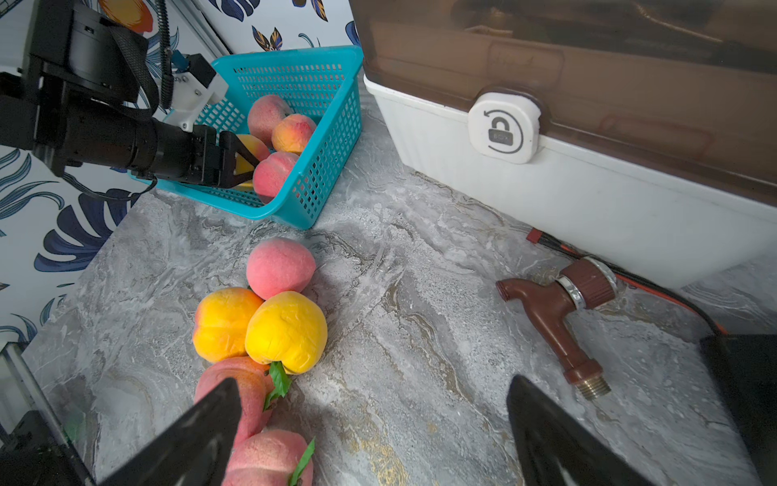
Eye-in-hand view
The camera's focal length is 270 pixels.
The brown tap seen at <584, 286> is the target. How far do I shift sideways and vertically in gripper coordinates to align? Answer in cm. right by 17.2 cm, down by 4.7 cm
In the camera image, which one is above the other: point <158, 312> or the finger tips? point <158, 312>
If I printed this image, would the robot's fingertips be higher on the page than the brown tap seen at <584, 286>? no
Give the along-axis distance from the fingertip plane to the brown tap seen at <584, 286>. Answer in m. 0.125 m
